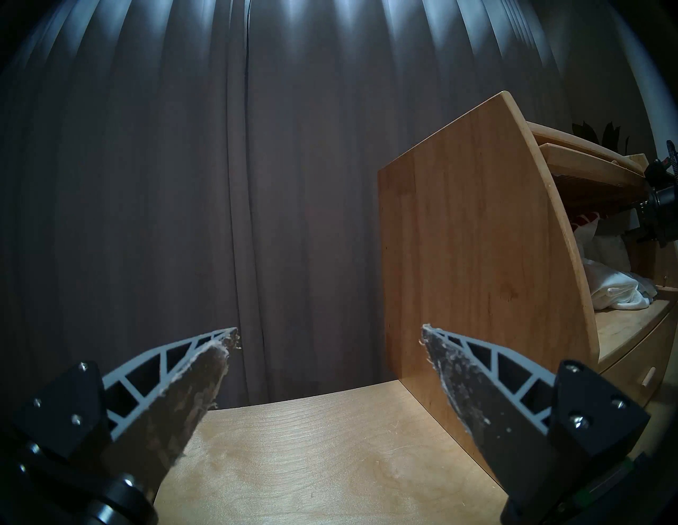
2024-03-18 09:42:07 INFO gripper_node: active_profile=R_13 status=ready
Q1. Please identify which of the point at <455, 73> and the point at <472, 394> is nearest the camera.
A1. It's the point at <472, 394>.

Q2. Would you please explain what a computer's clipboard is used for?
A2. It temporarily holds copied or cut data so that it can be pasted elsewhere.

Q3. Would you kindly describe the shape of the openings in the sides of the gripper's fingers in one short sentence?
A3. The openings are roughly triangular or four-sided, separated by thin struts.

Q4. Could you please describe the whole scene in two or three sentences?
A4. Two gripper fingers with worn pads reach in from the lower corners over a bare, light-coloured surface. Behind them hang long grey curtains, and a piece of furniture with shelves and a drawer stands on the right. Some white material rests on one of its shelves.

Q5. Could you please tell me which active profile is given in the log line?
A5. The profile is R_13.

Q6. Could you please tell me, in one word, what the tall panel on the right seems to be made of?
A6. Wood

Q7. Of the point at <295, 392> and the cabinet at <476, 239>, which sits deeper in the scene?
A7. The point at <295, 392>, I'd say.

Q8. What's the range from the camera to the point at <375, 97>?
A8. I'd say 102.1 cm.

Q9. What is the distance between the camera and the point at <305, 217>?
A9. It's roughly 97.7 cm from the lens.

